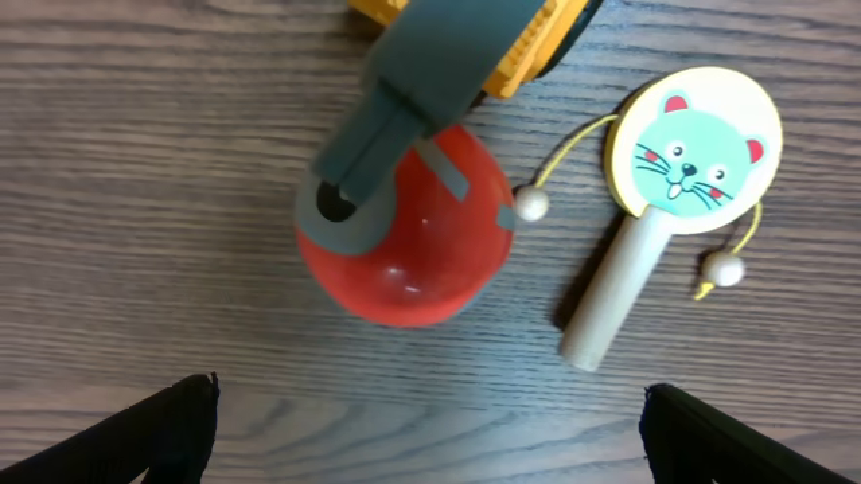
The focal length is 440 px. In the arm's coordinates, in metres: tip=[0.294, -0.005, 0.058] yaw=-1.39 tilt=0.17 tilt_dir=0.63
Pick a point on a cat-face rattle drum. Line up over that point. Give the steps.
Cat-face rattle drum: at (686, 160)
Where the gripper would land: (445, 281)
Offset right in the picture: about 0.074 m
Offset up in the picture: about 0.047 m
Picture right, in the arm's axes = (cos(yaw), sin(yaw)) = (cos(-1.39), sin(-1.39)) = (0.180, -0.984)
Picture up, in the arm's axes = (-sin(yaw), cos(yaw)) = (0.984, 0.180)
Move = offset right * picture right + offset up * picture up = 0.074 * (0.180, -0.984) + 0.047 * (0.984, 0.180) = (0.060, -0.064) m
Goal = tip + move = (0.294, -0.005) + (0.060, -0.064) = (0.354, -0.069) m
Length of the move = sqrt(0.060^2 + (-0.064)^2) = 0.088 m
Lined up before moving (within 0.02 m)? 0.088 >= 0.02, so no
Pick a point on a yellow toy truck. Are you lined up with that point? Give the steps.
Yellow toy truck: at (523, 54)
Where the gripper would land: (445, 281)
Offset right in the picture: about 0.018 m
Offset up in the picture: about 0.072 m
Picture right, in the arm's axes = (cos(yaw), sin(yaw)) = (cos(-1.39), sin(-1.39)) = (0.180, -0.984)
Picture up, in the arm's axes = (-sin(yaw), cos(yaw)) = (0.984, 0.180)
Move = offset right * picture right + offset up * picture up = 0.018 * (0.180, -0.984) + 0.072 * (0.984, 0.180) = (0.074, -0.005) m
Goal = tip + move = (0.294, -0.005) + (0.074, -0.005) = (0.368, -0.010) m
Length of the move = sqrt(0.074^2 + (-0.005)^2) = 0.074 m
Lined up (within 0.02 m)? 0.074 >= 0.02, so no
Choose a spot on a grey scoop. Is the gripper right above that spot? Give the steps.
Grey scoop: at (437, 67)
Where the gripper would land: (445, 281)
Offset right in the picture: about 0.003 m
Offset up in the picture: about 0.066 m
Picture right, in the arm's axes = (cos(yaw), sin(yaw)) = (cos(-1.39), sin(-1.39)) = (0.180, -0.984)
Picture up, in the arm's axes = (-sin(yaw), cos(yaw)) = (0.984, 0.180)
Move = offset right * picture right + offset up * picture up = 0.003 * (0.180, -0.984) + 0.066 * (0.984, 0.180) = (0.065, 0.009) m
Goal = tip + move = (0.294, -0.005) + (0.065, 0.009) = (0.359, 0.004) m
Length of the move = sqrt(0.065^2 + 0.009^2) = 0.066 m
Lined up (within 0.02 m)? 0.066 >= 0.02, so no
